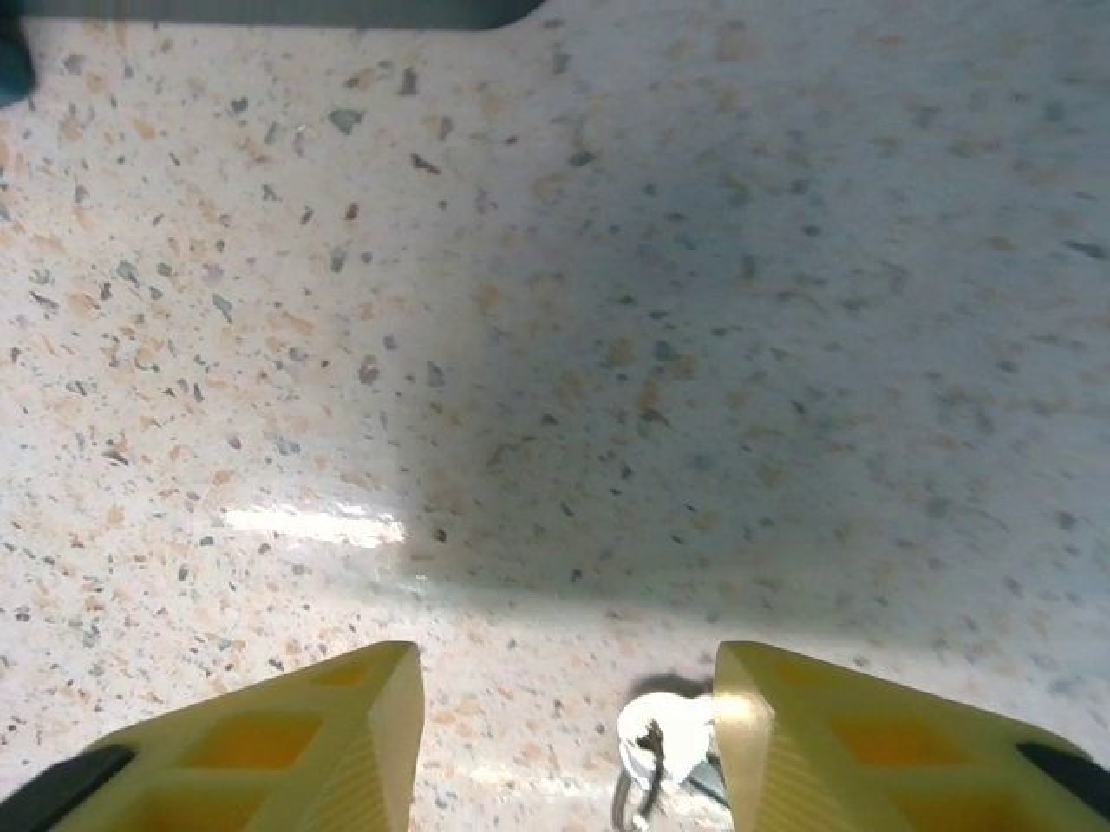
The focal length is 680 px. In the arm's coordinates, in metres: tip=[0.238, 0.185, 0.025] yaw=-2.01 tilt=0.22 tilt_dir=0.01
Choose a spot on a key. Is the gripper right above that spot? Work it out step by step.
Key: pixel (665, 742)
Going straight down, the gripper lands at: (576, 614)
Offset right in the image ≈ 0.015 m
Offset up in the image ≈ -0.024 m
Image right, in the arm's axes = (cos(yaw), sin(yaw)) = (cos(-2.01), sin(-2.01)) = (-0.425, -0.905)
Image up, in the arm's axes = (-sin(yaw), cos(yaw)) = (0.905, -0.425)
Move = offset right × image right + offset up × image up = 0.015 × (-0.425, -0.905) + (-0.024) × (0.905, -0.425) = (-0.028, -0.003) m
New position = tip + move = (0.238, 0.185) + (-0.028, -0.003) = (0.210, 0.182) m
Length of the move = √((-0.028)² + (-0.003)²) = 0.028 m
Lined up (within 0.02 m)? 0.028 ≥ 0.02, so no
